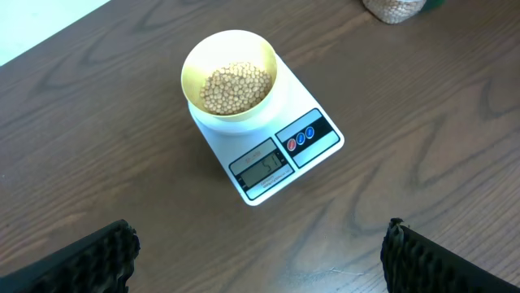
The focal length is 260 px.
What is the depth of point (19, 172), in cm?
39.8
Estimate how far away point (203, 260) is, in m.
0.326
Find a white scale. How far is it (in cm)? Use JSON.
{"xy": [270, 146], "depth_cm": 34.2}
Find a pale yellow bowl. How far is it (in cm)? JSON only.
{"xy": [233, 45], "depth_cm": 34.4}
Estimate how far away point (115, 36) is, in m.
0.465
